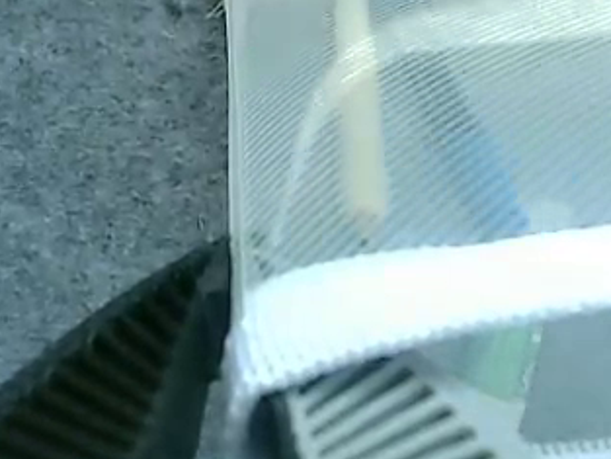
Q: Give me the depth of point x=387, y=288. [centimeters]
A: 10.9
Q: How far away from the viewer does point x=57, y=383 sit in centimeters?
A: 10.2
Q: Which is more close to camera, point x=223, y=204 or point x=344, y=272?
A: point x=344, y=272
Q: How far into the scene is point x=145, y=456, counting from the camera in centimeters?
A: 9.4
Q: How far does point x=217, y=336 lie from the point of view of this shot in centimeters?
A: 12.4
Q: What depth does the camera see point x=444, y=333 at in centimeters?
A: 10.5
